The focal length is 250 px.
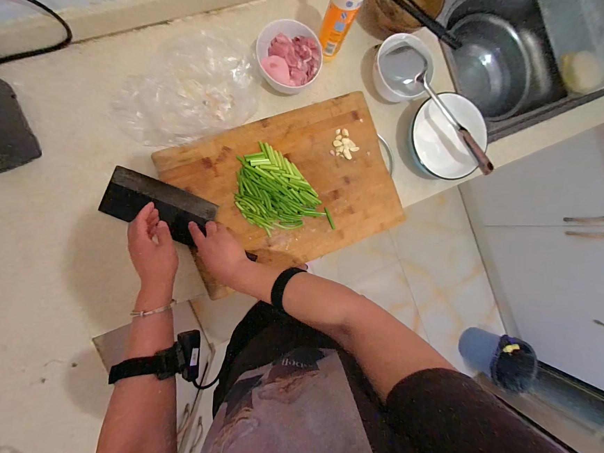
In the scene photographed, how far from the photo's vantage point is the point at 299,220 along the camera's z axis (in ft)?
1.773

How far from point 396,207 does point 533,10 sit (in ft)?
2.428

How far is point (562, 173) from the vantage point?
1.030 m

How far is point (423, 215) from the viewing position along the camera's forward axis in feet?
5.348

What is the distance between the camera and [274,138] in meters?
0.544

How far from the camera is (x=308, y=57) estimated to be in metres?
0.517

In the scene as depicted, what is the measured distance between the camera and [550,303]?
1.249 meters

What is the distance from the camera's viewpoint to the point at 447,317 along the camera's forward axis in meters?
1.516

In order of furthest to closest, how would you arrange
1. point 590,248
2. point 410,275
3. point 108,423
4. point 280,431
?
point 410,275 → point 590,248 → point 108,423 → point 280,431

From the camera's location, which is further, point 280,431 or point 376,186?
point 376,186

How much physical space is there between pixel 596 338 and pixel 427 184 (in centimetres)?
119.7

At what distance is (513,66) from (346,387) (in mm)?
1029

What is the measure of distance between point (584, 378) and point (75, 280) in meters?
1.966

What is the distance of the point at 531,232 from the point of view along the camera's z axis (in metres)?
1.253

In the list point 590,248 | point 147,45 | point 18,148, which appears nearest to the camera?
point 18,148

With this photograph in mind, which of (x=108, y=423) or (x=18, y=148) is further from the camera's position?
(x=18, y=148)

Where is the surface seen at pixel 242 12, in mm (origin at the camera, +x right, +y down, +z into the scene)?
(-126, -457, 542)

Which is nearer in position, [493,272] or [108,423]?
[108,423]

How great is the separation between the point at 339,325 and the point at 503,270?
1.592 meters

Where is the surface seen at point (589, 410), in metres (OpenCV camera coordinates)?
(1.225, 0.785, 1.085)

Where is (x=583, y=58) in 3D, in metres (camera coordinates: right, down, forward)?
(0.792, -0.472, 0.715)

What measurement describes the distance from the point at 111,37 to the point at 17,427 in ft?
2.479

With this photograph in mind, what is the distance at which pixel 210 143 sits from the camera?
0.512 m
